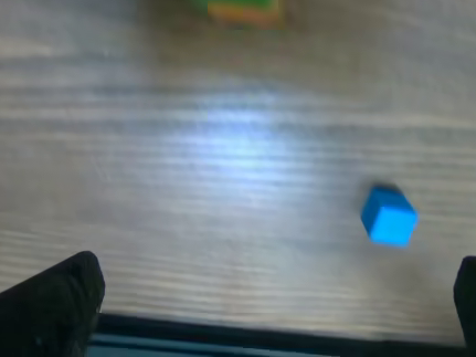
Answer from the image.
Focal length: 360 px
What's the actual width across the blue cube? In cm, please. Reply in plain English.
The physical width of the blue cube comes out to 3.6cm.

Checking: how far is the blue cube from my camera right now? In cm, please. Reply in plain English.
As far as I can tell, the blue cube is 23.3cm from the camera.

